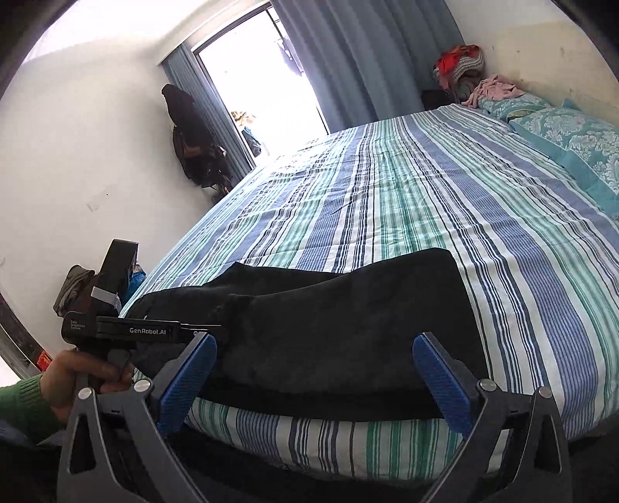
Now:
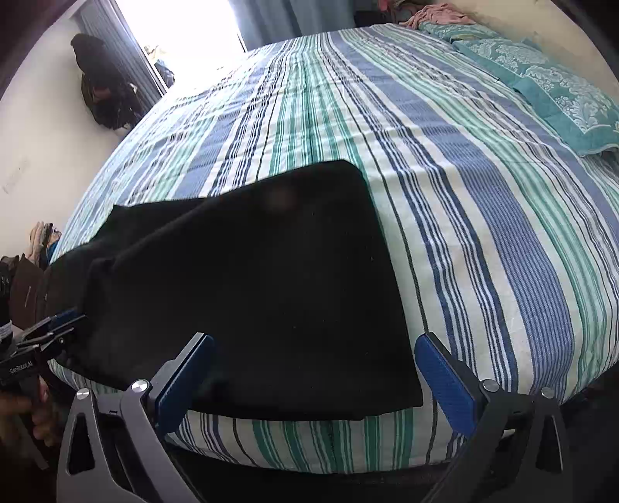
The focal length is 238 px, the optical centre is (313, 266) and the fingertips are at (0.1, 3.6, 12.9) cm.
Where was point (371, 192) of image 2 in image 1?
[461, 276]
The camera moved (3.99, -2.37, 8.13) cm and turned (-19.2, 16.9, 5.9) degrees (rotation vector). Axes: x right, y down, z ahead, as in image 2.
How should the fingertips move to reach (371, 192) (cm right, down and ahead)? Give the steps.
Same point in image 1: (461, 276)
Lens distortion: too large to triangulate
Depth by eye: about 19.0 cm
Right of the camera: about 4.9 cm
Down from the camera: about -6.2 cm
Offset = (right, down, depth) - fingertips = (4.9, -6.2, 19.0) - (0.1, 3.6, 12.9) = (4.8, -9.8, 6.1) cm
Would closing now pinch that exact spot? no
